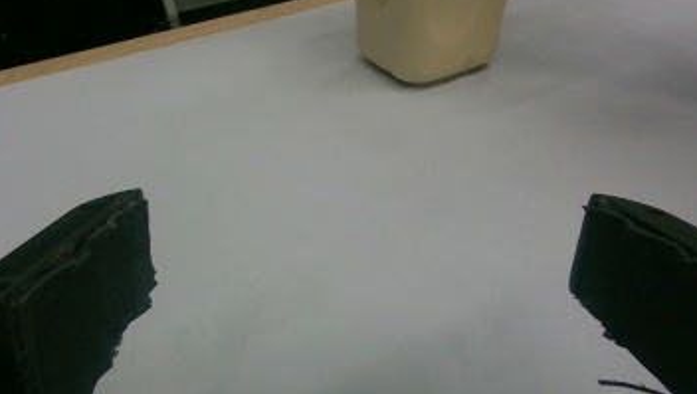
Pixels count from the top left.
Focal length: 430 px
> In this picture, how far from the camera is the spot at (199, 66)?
Looks like 0.339 m.
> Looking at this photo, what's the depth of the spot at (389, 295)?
0.175 m.
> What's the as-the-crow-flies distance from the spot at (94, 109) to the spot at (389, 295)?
Straight line: 0.254 m.
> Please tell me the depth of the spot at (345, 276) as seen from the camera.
It's about 0.182 m away.
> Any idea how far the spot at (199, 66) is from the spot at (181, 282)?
About 0.218 m apart.
